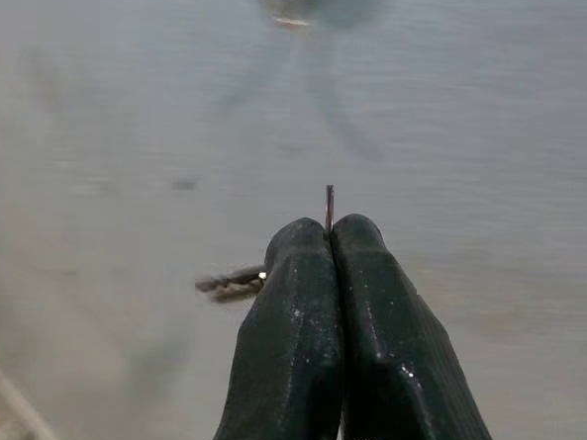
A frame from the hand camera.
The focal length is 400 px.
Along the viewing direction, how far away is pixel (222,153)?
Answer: Approximately 23.9 cm.
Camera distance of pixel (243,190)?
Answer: Approximately 23.9 cm.
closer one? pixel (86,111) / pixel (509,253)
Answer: Pixel (509,253).
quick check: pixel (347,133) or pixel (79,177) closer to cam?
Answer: Pixel (347,133).
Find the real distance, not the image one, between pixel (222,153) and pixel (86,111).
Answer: Approximately 15.1 cm.
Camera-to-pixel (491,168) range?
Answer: Approximately 15.5 cm.
